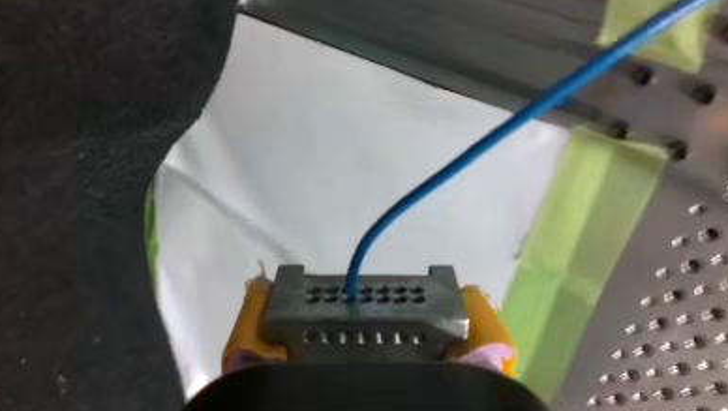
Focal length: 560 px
Depth to point (629, 207), please. [cm] Return JSON.
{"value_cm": 31.3}
Depth to point (231, 64), please. [cm] Return JSON.
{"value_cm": 47.7}
Which one is deeper in the image, point (381, 124) or point (239, 166)? Return JSON.
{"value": "point (239, 166)"}
From this vantage point, how far off is point (404, 38)? [cm] Return JSON.
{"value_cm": 37.2}
Estimate the true distance between point (333, 265) and point (381, 124). [cm] Return JSON.
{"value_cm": 13.1}
